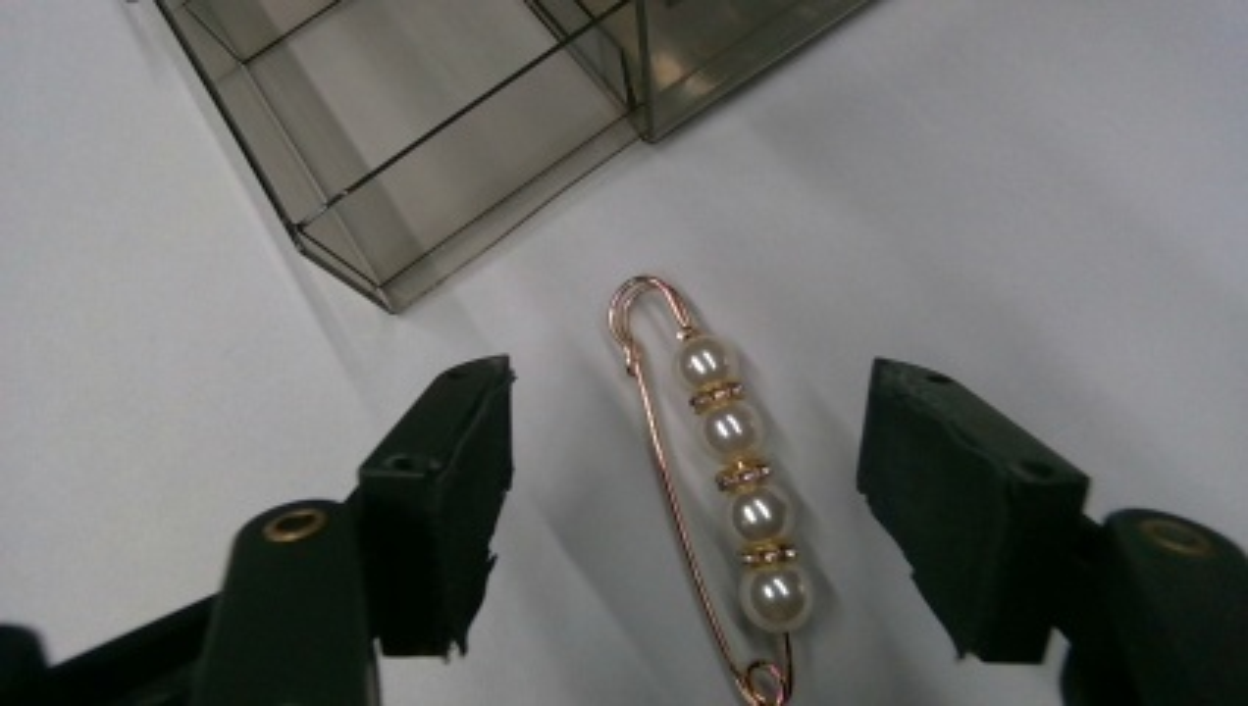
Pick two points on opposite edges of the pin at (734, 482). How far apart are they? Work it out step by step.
Real size ≈ 1.9 cm
Opposite edges: (669, 504), (772, 470)
Size in the image = √((772 - 669)² + (504 - 470)²) = 108 px
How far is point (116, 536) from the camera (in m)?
0.121
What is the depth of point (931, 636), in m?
0.101
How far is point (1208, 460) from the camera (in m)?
0.104
